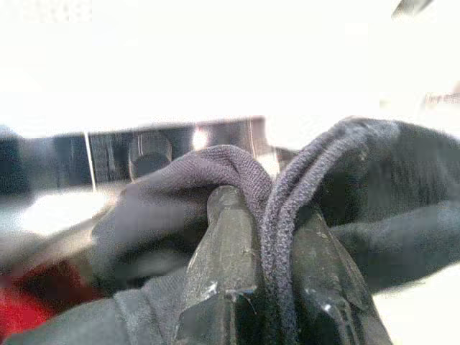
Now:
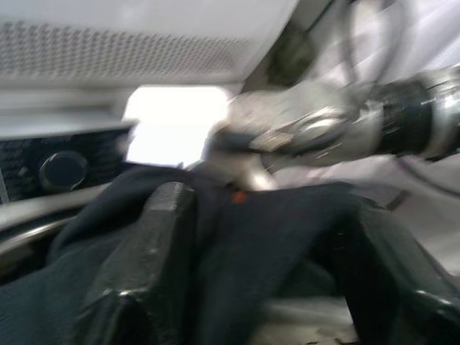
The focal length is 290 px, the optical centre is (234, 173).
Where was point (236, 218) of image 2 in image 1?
on the gripper
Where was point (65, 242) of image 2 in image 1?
on the gripper
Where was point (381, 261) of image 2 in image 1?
on the gripper
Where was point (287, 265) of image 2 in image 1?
on the gripper
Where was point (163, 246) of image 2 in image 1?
on the gripper
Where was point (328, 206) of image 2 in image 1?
on the gripper
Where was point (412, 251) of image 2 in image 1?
on the gripper
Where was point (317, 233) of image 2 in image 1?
on the gripper
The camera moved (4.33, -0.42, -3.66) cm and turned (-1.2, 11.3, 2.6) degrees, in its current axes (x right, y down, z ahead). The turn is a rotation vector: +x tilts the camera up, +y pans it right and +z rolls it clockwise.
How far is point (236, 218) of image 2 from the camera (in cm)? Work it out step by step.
Match in image 1: it moves with the camera, so can't triangulate
Depth ≈ 9.8 cm
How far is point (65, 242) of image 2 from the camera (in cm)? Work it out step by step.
Match in image 1: it moves with the camera, so can't triangulate
Depth ≈ 11.4 cm
